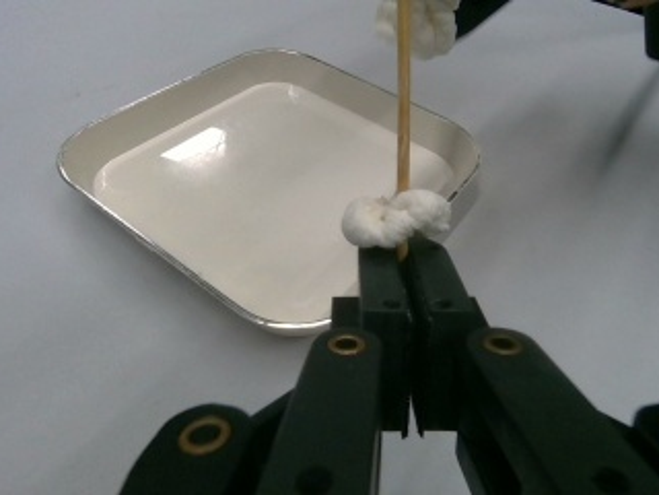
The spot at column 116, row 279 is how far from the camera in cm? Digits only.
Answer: 17.5
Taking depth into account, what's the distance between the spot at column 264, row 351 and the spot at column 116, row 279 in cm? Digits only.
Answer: 6.6
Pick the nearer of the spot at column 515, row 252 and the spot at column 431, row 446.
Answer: spot at column 431, row 446
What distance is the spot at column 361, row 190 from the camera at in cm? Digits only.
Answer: 21.4
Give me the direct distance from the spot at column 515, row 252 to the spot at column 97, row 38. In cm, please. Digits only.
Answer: 28.9
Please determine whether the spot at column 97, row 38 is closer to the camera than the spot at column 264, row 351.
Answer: no
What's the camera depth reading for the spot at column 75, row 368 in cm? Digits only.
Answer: 15.1
